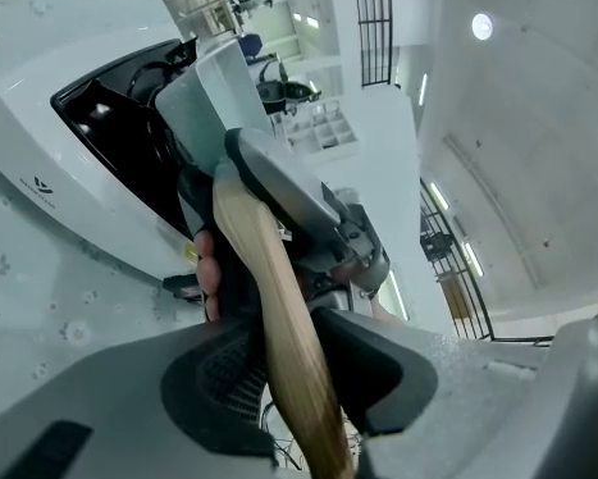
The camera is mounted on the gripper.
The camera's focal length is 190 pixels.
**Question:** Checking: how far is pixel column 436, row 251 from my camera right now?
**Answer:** 132.5 in

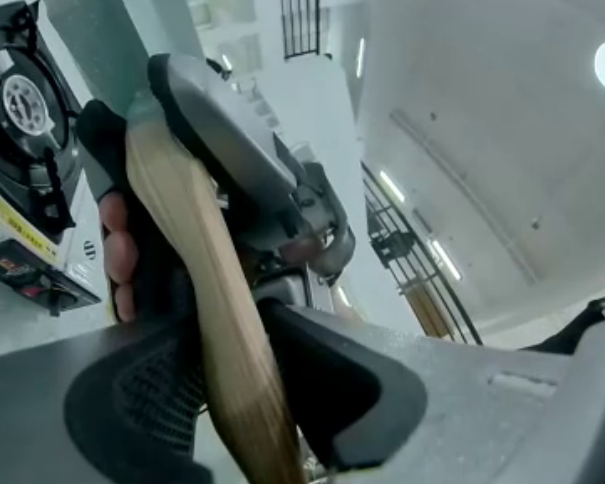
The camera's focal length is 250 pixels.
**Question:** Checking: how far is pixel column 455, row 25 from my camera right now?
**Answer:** 116.8 in

